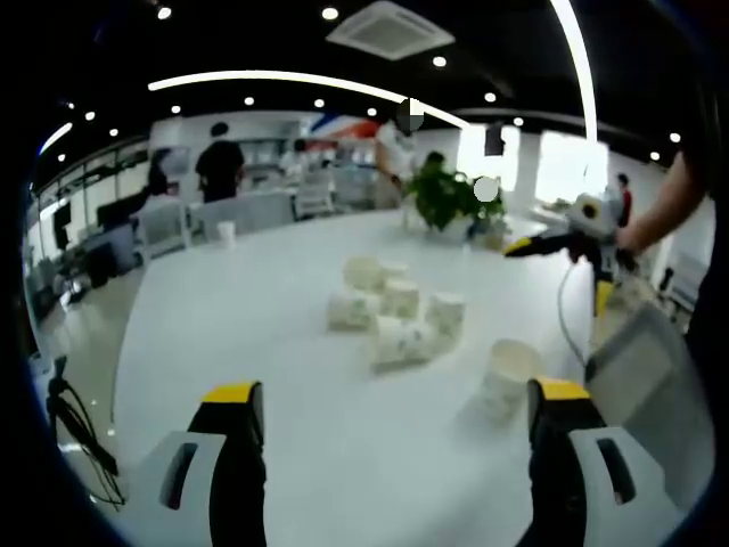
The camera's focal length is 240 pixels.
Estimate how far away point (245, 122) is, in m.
3.303
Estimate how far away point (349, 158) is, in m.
4.735
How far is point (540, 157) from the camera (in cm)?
387.3
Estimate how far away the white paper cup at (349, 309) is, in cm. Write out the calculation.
Actual size ≈ 8.2 cm
Edge pixels: (327, 309), (377, 309)
Size in the image = 377 − 327 = 50 px
Depth = focal length × actual size ÷ size in the image = 240 × 8.2 ÷ 50 = 39.4 cm
